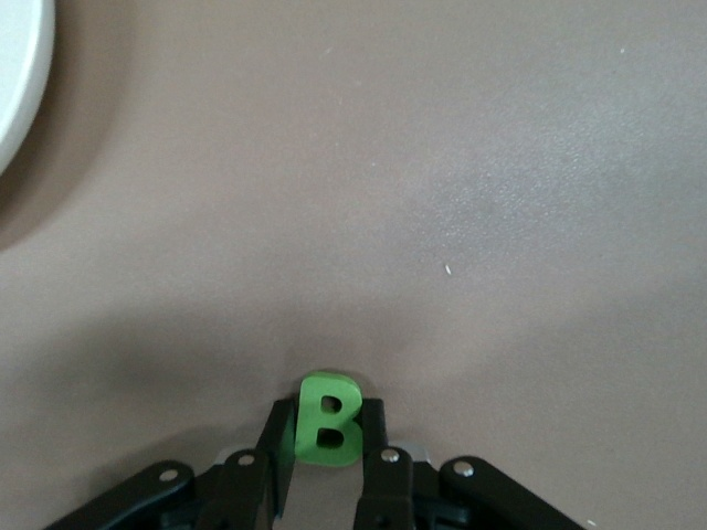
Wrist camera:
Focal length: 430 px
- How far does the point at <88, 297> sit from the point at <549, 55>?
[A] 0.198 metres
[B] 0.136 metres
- [A] 0.198 metres
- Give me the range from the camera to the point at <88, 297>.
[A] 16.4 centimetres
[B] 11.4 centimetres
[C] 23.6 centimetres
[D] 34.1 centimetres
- [A] 16.4 centimetres
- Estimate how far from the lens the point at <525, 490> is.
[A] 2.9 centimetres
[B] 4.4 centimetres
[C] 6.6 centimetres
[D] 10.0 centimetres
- [D] 10.0 centimetres
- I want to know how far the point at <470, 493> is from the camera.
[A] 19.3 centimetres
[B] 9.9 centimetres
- [B] 9.9 centimetres
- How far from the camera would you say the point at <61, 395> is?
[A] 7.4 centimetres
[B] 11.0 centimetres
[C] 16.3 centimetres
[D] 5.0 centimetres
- [C] 16.3 centimetres
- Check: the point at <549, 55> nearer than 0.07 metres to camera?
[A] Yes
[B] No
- [B] No
